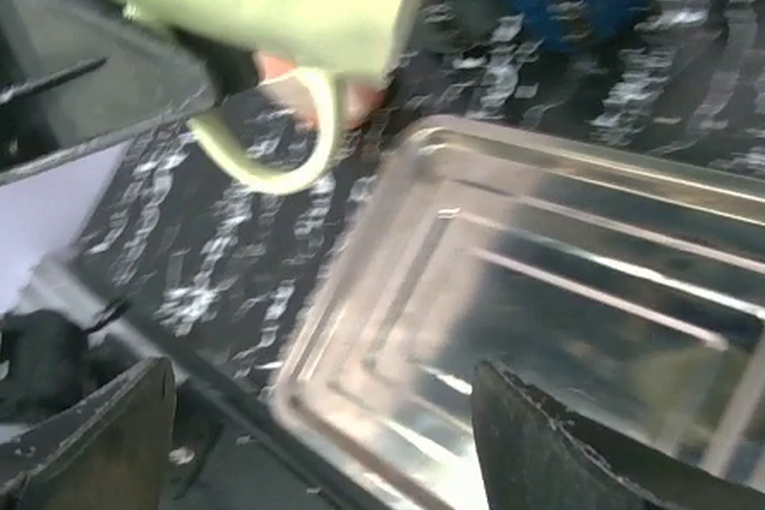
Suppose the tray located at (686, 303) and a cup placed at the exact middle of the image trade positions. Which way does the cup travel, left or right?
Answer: right
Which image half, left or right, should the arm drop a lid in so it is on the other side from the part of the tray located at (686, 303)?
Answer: left
